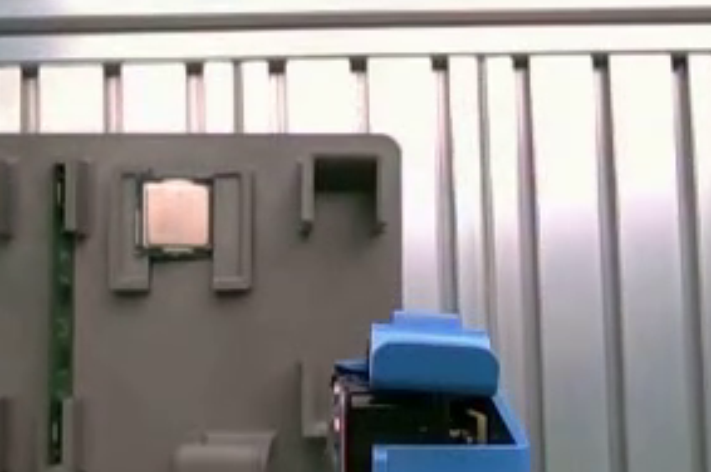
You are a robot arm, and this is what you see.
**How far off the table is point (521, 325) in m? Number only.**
0.000

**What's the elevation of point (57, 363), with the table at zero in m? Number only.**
0.022

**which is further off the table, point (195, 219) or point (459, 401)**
point (459, 401)

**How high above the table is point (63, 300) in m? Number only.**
0.017

